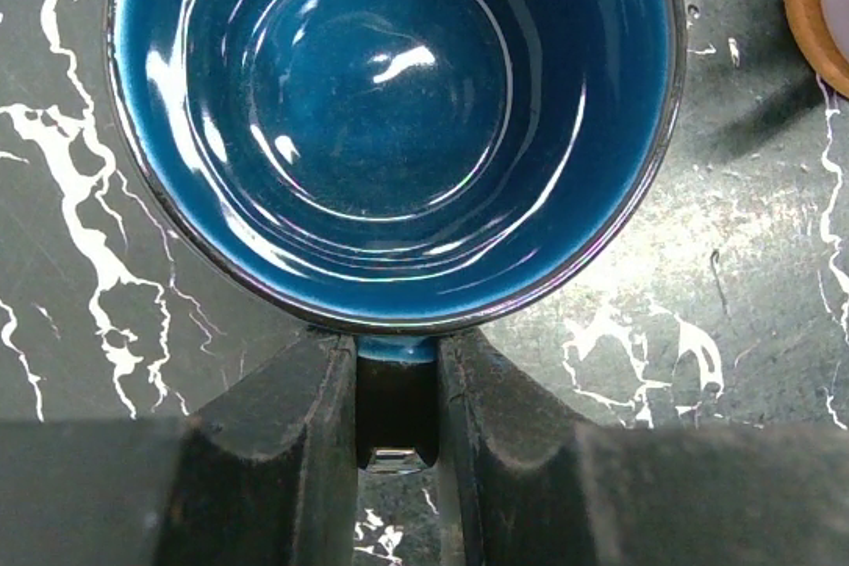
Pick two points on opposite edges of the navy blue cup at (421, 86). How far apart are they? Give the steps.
Physical size ≈ 8.8 cm
Endpoints: (116, 86), (677, 86)
Apparent size = 677 - 116 = 561 px
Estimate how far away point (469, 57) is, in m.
0.146
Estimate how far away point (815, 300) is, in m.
0.228
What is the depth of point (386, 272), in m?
0.127
